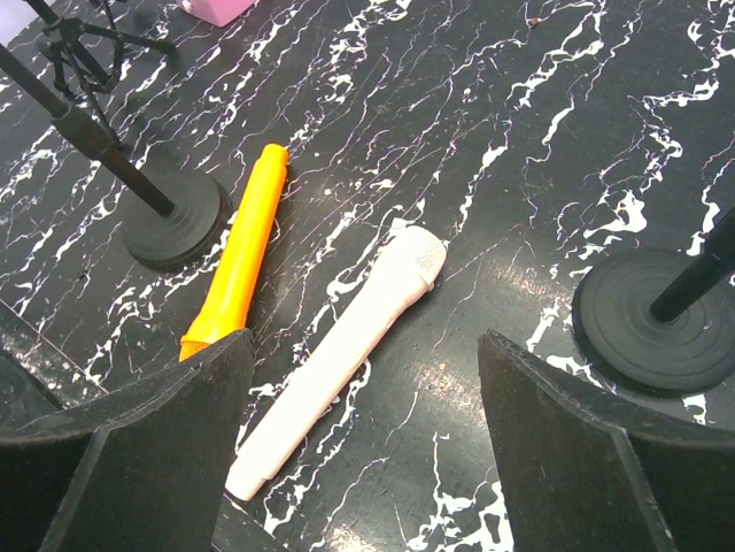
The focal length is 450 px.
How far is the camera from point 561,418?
84 millimetres

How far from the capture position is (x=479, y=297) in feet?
1.169

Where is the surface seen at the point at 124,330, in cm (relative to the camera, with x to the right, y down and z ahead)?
(-22.2, 4.6, 40.8)

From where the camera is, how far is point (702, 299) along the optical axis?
30.8 cm

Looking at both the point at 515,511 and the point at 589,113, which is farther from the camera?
the point at 589,113

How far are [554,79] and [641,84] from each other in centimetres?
7.6

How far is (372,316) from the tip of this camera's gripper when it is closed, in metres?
0.180

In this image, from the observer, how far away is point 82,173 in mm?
506

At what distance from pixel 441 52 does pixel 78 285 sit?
442 mm

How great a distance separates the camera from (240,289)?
14.37 inches

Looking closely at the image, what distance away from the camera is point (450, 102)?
444 mm

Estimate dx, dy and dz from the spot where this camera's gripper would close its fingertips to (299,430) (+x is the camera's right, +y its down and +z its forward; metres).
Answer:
(-0.047, 0.086, 0.168)

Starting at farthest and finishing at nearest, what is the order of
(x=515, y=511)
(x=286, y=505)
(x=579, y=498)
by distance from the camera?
(x=286, y=505) → (x=515, y=511) → (x=579, y=498)

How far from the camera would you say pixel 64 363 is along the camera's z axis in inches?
16.14

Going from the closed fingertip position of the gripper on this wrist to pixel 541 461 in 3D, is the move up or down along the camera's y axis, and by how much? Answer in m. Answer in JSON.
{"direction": "down", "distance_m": 0.018}

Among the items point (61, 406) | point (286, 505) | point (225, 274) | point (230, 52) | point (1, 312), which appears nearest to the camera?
point (286, 505)

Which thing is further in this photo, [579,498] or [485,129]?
[485,129]

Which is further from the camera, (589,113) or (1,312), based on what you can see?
(1,312)

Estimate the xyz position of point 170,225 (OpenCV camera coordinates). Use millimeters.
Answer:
(-189, -52, 429)

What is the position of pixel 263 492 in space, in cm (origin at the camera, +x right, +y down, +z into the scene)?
(-7.6, 15.5, 32.7)

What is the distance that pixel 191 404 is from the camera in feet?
0.321

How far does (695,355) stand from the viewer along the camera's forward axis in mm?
294

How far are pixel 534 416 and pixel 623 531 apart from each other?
32 millimetres

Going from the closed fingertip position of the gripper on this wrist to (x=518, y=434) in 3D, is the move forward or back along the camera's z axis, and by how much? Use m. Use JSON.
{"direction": "back", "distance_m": 0.041}

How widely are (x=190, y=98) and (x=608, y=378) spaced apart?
20.32 inches

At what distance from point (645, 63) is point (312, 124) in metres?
0.326

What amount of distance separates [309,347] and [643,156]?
0.325 m
